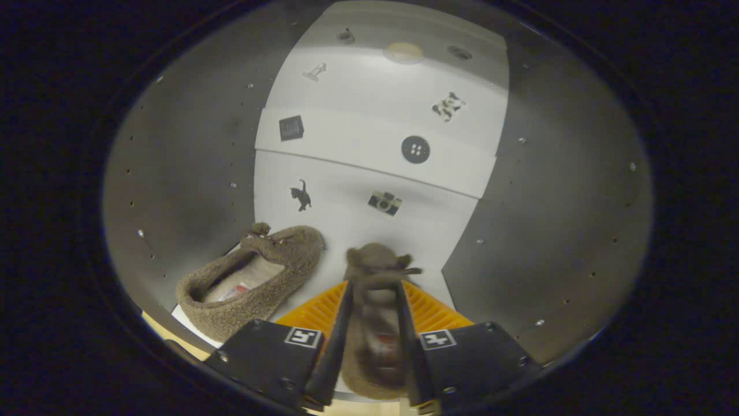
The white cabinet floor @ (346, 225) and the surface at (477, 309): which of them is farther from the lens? white cabinet floor @ (346, 225)
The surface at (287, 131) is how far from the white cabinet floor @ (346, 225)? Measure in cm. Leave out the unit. 17.9
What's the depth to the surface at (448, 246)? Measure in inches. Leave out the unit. 11.4
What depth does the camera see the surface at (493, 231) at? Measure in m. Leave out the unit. 0.205
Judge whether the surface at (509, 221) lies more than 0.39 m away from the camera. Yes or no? no
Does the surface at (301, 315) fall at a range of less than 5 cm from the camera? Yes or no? no
